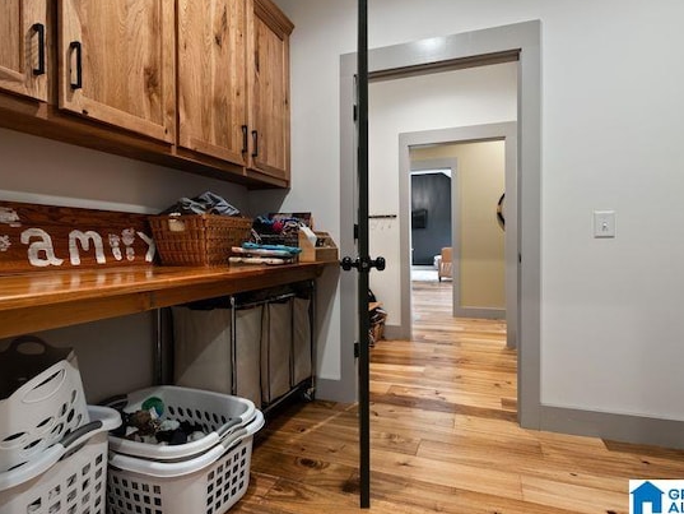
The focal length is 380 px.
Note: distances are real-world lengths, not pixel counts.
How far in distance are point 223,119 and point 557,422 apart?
2.19 meters

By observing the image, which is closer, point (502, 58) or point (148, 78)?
point (148, 78)

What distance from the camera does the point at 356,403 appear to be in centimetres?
226

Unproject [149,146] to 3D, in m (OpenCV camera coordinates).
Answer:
(-0.74, -0.43, 1.47)

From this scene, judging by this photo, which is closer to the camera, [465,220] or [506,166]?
[506,166]

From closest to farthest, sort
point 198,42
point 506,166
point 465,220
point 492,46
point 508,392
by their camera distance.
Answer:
point 198,42
point 492,46
point 508,392
point 506,166
point 465,220

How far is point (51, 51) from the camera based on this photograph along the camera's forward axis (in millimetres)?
1124

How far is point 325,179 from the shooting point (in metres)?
2.31

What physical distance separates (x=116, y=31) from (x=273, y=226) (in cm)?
105

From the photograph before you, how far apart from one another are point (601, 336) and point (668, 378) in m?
0.31

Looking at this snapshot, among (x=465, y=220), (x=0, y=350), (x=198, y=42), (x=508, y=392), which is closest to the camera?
(x=0, y=350)

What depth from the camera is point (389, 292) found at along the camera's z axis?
3.88 metres

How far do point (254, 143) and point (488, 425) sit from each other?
1896 millimetres

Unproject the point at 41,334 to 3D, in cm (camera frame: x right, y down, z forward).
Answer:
(-109, 28, 140)

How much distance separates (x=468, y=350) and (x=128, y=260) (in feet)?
9.06

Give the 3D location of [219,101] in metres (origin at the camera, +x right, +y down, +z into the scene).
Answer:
(-0.57, -0.72, 1.78)

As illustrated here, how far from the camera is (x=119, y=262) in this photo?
1.61 m

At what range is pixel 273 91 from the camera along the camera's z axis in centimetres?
219

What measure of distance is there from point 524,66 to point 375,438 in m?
1.97

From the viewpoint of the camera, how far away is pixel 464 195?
4926 mm

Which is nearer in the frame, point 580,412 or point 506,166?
point 580,412

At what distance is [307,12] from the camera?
234 cm

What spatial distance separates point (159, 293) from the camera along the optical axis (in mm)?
1140
